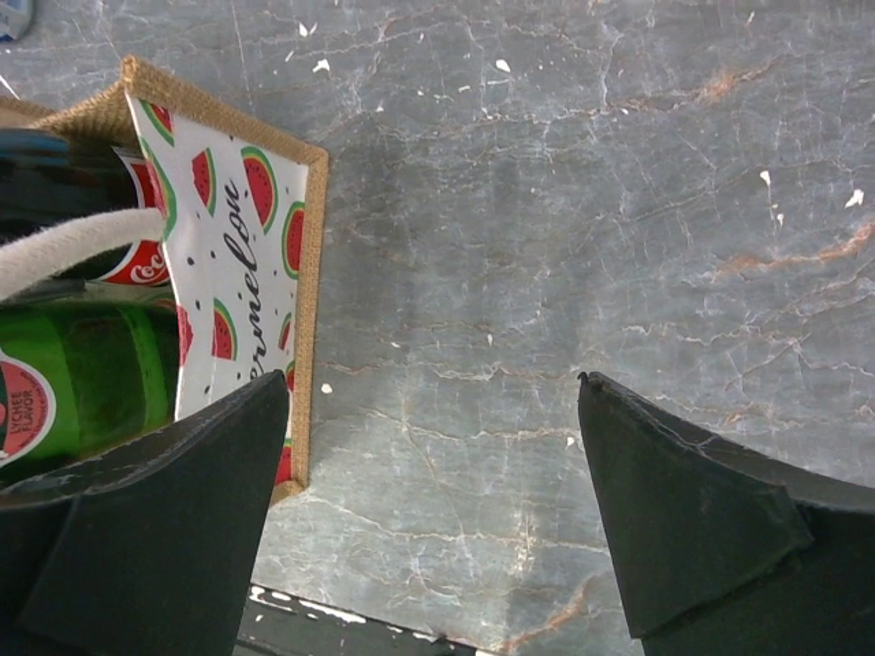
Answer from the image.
> How far are the pincers' tips from the canvas bag at [235, 181] (centimetres)? No need to be exact. Just the number.
17
